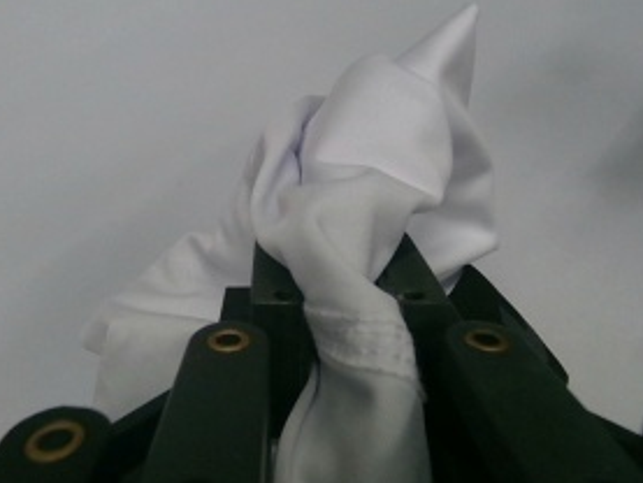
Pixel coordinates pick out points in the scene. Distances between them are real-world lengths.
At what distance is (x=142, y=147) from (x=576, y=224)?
20.7 centimetres

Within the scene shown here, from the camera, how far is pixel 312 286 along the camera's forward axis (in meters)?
0.084

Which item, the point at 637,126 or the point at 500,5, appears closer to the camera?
the point at 637,126

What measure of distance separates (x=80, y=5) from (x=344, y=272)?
293 mm

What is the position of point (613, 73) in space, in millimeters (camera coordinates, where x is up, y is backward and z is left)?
(100, -311, -173)

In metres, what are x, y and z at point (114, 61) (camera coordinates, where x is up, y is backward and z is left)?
(0.099, -0.265, 0.113)

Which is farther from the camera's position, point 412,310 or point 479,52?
point 479,52

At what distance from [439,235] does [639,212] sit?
176 mm

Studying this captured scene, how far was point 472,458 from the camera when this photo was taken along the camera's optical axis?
62mm

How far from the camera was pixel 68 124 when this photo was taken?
0.236 metres

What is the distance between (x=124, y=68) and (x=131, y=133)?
0.050m

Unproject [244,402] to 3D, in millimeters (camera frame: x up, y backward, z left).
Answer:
(-19, -60, 9)

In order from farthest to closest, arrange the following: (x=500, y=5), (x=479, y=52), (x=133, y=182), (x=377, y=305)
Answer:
(x=500, y=5) → (x=479, y=52) → (x=133, y=182) → (x=377, y=305)

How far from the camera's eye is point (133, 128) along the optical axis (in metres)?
0.240

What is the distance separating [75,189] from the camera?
0.710 ft

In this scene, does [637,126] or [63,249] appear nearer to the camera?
[63,249]

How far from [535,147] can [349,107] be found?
195mm

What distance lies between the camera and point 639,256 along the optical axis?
0.783 ft

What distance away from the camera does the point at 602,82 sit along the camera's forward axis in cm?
30.5

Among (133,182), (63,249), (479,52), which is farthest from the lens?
(479,52)

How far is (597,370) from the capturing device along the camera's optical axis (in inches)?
8.07

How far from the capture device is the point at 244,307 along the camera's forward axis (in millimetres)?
88
